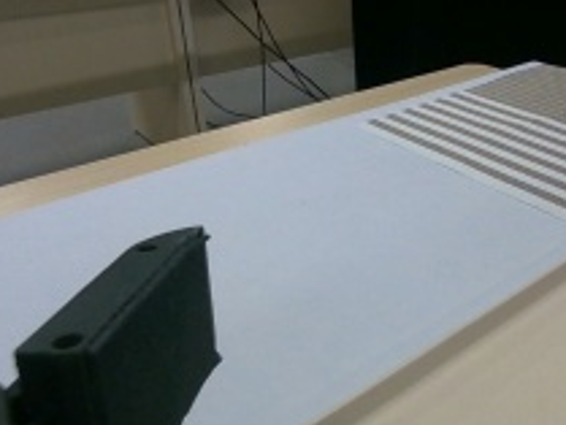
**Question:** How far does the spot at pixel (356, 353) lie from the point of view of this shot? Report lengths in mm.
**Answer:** approximately 281 mm

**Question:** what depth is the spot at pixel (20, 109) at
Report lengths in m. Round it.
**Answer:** approximately 1.53 m

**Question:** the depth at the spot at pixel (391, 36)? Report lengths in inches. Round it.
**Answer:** approximately 50 in

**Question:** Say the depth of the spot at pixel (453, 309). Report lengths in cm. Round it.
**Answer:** approximately 30 cm

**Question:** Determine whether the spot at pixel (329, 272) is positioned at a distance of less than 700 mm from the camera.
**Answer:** yes

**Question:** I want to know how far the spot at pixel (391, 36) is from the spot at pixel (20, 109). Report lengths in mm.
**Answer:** approximately 903 mm

